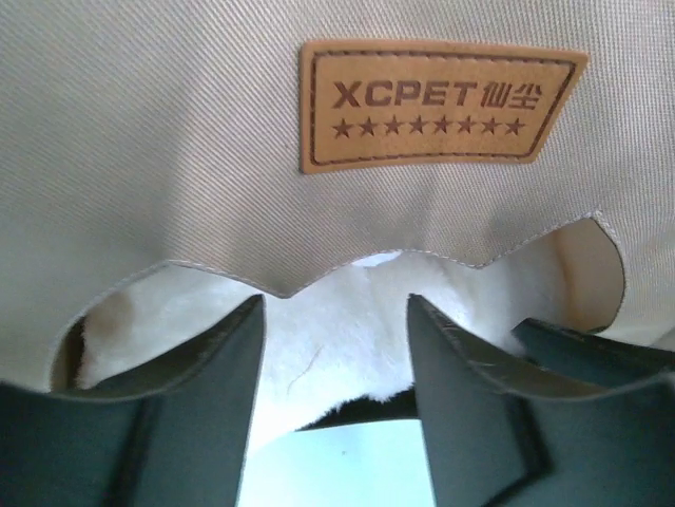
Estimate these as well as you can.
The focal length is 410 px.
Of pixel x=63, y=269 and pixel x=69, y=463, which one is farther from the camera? pixel x=63, y=269
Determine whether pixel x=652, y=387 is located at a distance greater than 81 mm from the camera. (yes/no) No.
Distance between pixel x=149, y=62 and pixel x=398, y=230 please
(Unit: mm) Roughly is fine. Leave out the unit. 76
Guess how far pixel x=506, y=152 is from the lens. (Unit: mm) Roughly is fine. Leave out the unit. 109
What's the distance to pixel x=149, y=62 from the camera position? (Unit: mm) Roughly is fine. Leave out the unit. 75
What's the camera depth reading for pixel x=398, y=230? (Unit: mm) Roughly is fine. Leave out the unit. 123
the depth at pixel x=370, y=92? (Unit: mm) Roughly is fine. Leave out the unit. 91
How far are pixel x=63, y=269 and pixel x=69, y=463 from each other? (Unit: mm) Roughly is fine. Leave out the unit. 64
